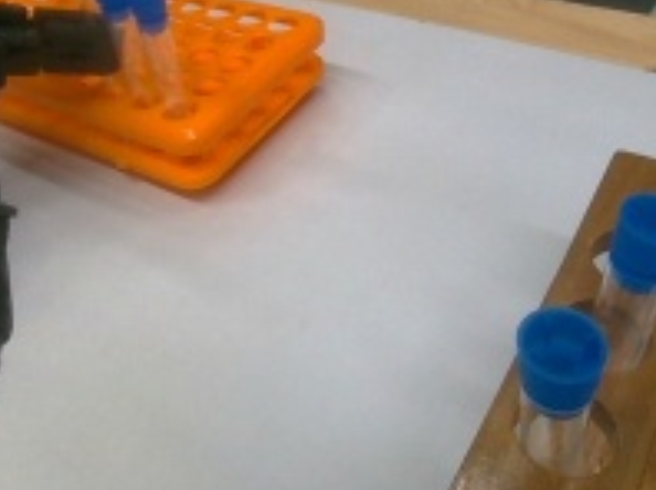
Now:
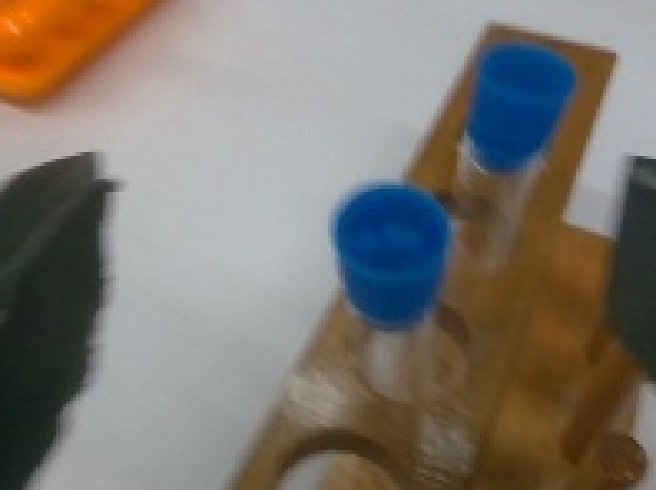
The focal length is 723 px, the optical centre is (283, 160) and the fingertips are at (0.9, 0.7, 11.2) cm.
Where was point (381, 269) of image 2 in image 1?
[555, 372]
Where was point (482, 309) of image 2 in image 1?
[623, 402]
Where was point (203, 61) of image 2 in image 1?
[344, 159]
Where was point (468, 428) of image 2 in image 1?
out of view
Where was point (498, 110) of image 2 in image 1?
[636, 248]
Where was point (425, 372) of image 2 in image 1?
[579, 451]
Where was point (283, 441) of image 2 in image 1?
out of view
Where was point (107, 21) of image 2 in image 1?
[263, 123]
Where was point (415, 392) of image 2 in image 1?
[571, 467]
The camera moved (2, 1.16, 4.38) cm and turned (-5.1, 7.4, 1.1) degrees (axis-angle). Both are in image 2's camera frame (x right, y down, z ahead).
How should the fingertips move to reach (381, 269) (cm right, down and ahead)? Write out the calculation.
Match in image 1: (555, 372)
Lens distortion: small
Without the rotation = (555, 372) rotated by (5.1, -7.4, -1.1) degrees = (451, 293)
Shift in x = 451 - 381 = 70 px
Pixels from centre = 451 - 283 = 168 px
Depth = (focal length * move right - pixels from centre * move ahead) / shift = (723 * 2 - 168 * 4.38) / 70 = (1446 - 735.84) / 70 = 710.16 / 70 = 10.1 cm
Right of the camera = (x - centre x) * depth / focal length = (381 - 283) * 10.1 / 723 = 1.4 cm
Down from the camera = (y - centre y) * depth / focal length = (269 - 160) * 10.1 / 723 = 1.5 cm
From the fingertips = (right, down, depth) - fingertips = (1.4, 1.5, 10.1) - (0.9, 0.7, 11.2) = (0.5, 0.8, -1.1) cm
If I closed now, would that point be between the fingertips? yes
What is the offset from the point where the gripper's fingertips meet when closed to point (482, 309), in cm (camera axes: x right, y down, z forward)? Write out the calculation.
Match in image 1: (623, 402)
Lens distortion: small, but the shift is too small to rely on once the turn is undone
Estimated depth ~ 13.5 cm
Right of the camera = (x - centre x) * depth / focal length = (482 - 283) * 13.5 / 723 = 3.7 cm
Down from the camera = (y - centre y) * depth / focal length = (309 - 160) * 13.5 / 723 = 2.8 cm
From the fingertips = (right, down, depth) - fingertips = (3.7, 2.8, 13.5) - (0.9, 0.7, 11.2) = (2.8, 2.1, 2.3) cm
If I closed now, would that point be between the fingertips? no
